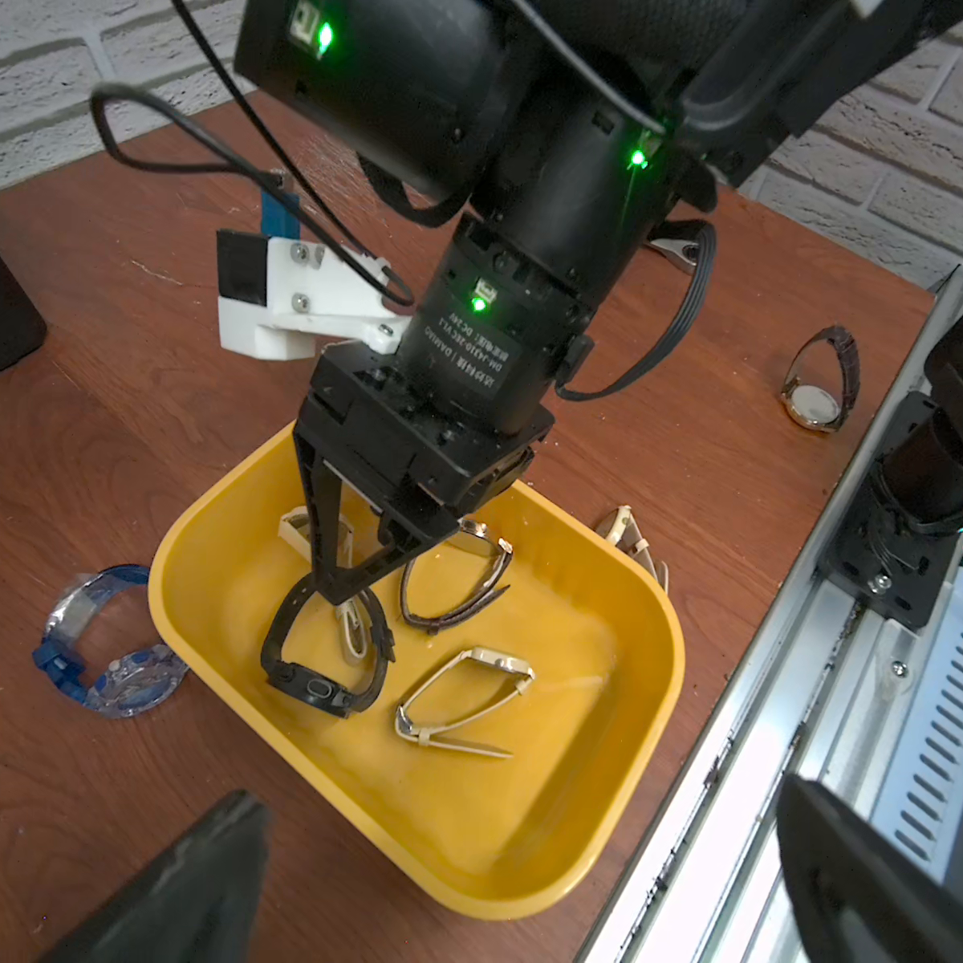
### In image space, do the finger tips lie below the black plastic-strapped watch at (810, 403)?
yes

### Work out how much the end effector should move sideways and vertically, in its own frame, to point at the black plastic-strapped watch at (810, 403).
right 22.1 centimeters, down 4.6 centimeters

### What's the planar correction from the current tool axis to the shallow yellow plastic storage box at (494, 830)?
left 1.8 centimeters, down 17.4 centimeters

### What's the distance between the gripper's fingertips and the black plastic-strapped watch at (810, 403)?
41.3 centimeters

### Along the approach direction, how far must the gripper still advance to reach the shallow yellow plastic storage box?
10.6 centimeters

